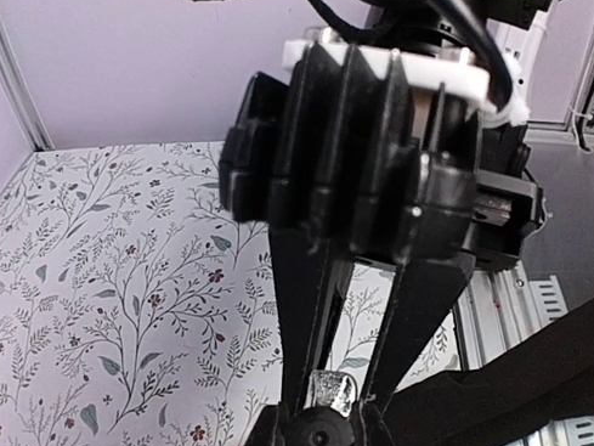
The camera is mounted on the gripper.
A string stretched from point (170, 73) to point (135, 29) would measure 9.4 cm.
As for point (473, 299) and point (170, 73), the farther away is point (170, 73).
Between point (454, 235) and point (380, 402), the one that comes first in depth is point (454, 235).
Seen from the camera, point (57, 175) lies at a depth of 62.2 cm.
The Euclidean distance from point (173, 99) to point (57, 175) measures 23.8 cm.
